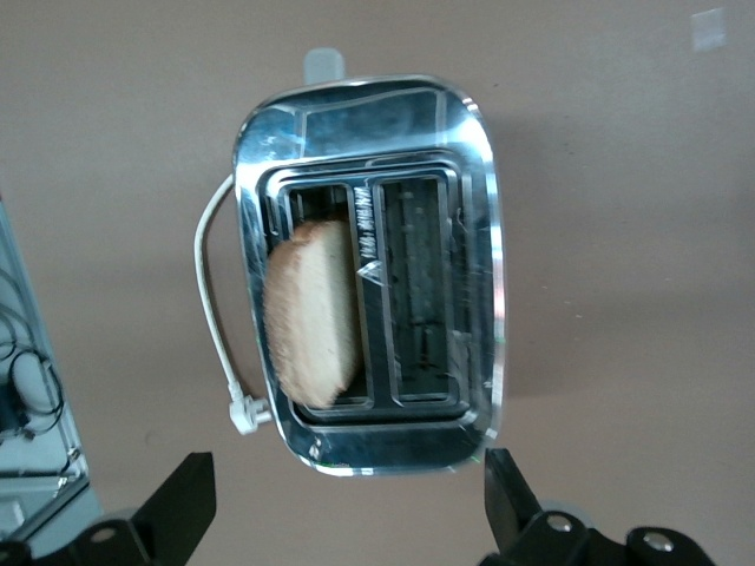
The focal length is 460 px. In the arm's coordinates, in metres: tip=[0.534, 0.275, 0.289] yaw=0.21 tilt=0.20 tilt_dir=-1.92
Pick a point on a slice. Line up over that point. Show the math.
Slice: at (310, 285)
Where the gripper would land: (384, 341)
Error right in the picture ≈ -0.035 m
Error up in the picture ≈ 0.041 m
Picture right, in the arm's axes = (cos(yaw), sin(yaw)) = (cos(0.21), sin(0.21)) = (0.978, 0.208)
Picture up, in the arm's axes = (-sin(yaw), cos(yaw)) = (-0.208, 0.978)
Move = error right · picture right + error up · picture up = -0.035 · (0.978, 0.208) + 0.041 · (-0.208, 0.978) = (-0.043, 0.033) m
Goal = tip + move = (0.534, 0.275) + (-0.043, 0.033) = (0.491, 0.308) m
Distance to move = √((-0.043)² + 0.033²) = 0.054 m
Lined up to begin with (within 0.02 m)? 0.054 ≥ 0.02, so no
